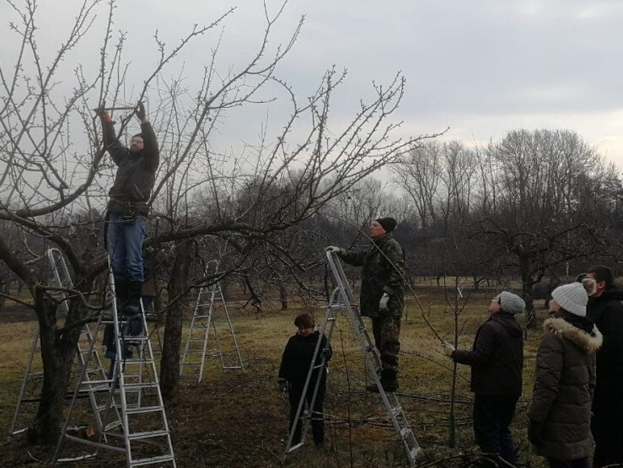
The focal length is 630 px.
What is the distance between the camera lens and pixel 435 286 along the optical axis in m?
34.7

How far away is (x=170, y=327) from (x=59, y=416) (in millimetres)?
2386

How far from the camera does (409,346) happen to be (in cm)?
1365

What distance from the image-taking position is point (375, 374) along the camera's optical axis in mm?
5611

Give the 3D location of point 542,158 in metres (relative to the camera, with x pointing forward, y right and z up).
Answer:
(45.48, 16.72, 5.51)

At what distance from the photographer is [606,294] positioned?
17.7ft

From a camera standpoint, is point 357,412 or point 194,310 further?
point 194,310

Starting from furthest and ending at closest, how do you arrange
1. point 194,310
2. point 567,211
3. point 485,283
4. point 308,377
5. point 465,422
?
point 485,283 > point 567,211 > point 194,310 > point 465,422 > point 308,377

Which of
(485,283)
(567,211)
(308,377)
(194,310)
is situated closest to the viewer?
(308,377)

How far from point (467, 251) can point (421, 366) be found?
544cm

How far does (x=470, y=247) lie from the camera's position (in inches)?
660

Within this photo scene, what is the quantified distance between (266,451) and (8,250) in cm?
311

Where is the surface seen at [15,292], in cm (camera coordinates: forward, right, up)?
(3908, -1853, -363)

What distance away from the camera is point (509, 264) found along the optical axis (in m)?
18.4

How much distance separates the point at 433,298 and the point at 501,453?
23.2 metres

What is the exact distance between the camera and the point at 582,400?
424 cm

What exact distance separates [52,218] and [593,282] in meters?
5.09

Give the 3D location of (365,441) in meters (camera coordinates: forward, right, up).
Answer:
(6.59, 0.56, -2.15)

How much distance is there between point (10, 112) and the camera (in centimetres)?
516

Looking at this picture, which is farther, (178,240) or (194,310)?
(194,310)

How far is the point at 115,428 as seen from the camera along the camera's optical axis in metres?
6.82

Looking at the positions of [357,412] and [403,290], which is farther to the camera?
[357,412]

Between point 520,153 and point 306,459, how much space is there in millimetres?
44650
